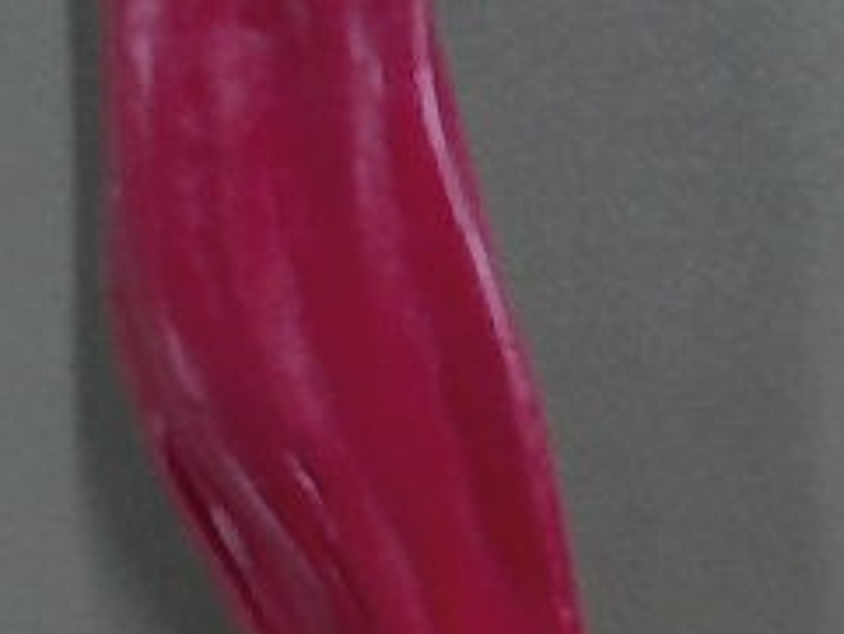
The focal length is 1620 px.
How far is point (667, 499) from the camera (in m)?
0.178
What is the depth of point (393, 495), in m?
0.149
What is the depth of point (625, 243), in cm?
17.5
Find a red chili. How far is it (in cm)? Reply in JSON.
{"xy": [316, 338], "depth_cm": 14.4}
